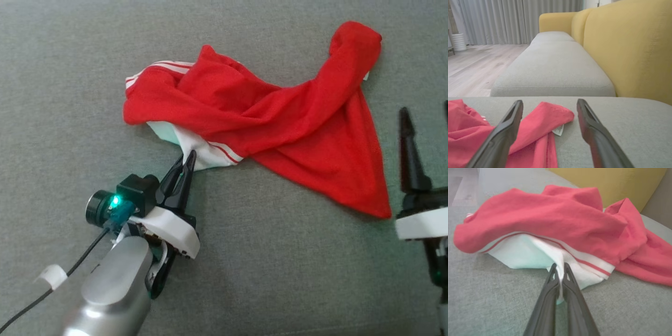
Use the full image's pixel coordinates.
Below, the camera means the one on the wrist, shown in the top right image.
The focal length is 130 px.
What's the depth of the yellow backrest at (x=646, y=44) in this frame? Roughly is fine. Around 19 inches.
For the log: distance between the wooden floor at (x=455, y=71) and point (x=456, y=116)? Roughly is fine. Roughly 76 inches.
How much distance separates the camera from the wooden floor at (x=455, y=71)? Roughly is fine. Roughly 66 inches.
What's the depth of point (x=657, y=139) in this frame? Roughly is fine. Somewhere near 10 inches.
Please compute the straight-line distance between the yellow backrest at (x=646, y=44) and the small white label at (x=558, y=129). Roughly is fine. I'd say 17 inches.
